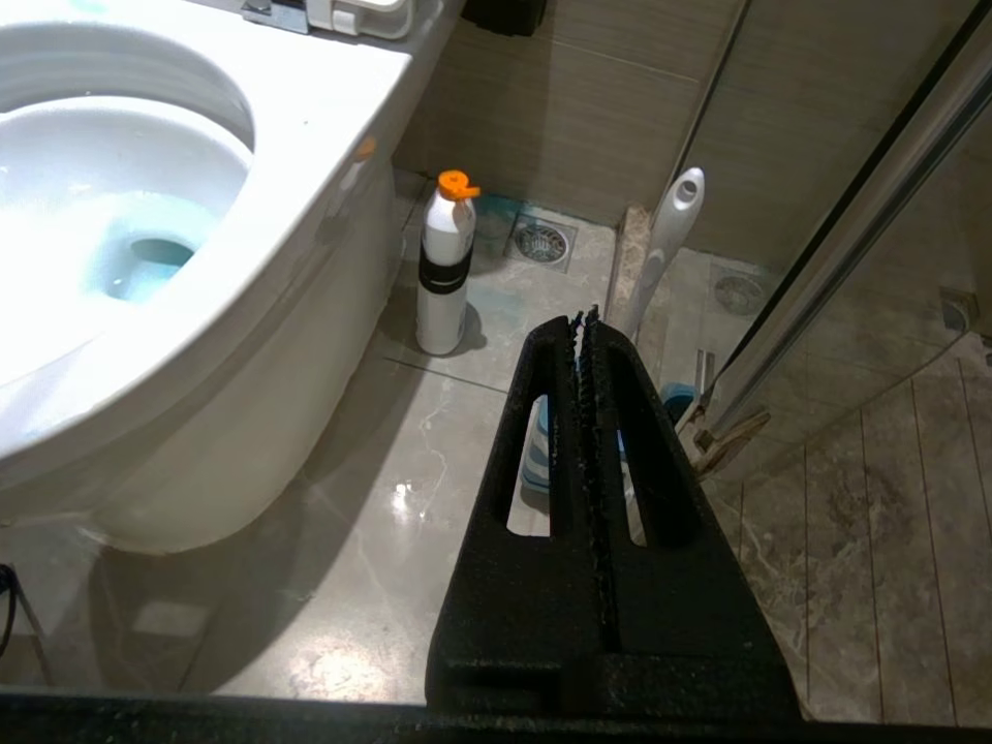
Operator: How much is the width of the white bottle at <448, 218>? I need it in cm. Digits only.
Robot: 5.6
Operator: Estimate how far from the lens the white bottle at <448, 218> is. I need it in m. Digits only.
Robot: 0.704
